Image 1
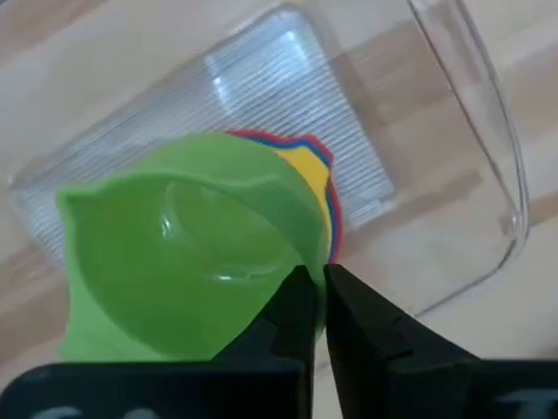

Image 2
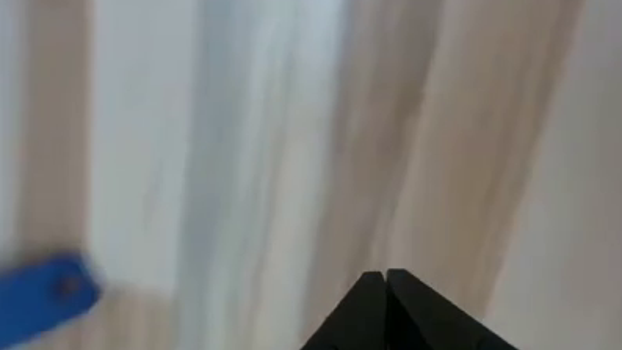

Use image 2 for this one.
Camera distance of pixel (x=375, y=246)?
20.3 centimeters.
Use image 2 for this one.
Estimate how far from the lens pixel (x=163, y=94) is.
20.6 centimeters.
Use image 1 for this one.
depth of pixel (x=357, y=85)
21.6 centimeters.
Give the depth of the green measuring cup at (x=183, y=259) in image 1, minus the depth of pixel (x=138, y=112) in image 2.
-7.0 centimeters.
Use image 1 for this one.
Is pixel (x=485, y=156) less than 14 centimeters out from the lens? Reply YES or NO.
NO.
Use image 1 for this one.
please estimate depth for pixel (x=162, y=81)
22.3 centimeters.
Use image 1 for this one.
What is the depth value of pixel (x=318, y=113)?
21.9 centimeters.
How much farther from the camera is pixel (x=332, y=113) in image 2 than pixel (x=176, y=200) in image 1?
5.6 centimeters.
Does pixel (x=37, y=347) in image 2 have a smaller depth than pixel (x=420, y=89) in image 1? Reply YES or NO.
NO.
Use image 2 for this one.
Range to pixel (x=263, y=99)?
19.8 centimeters.
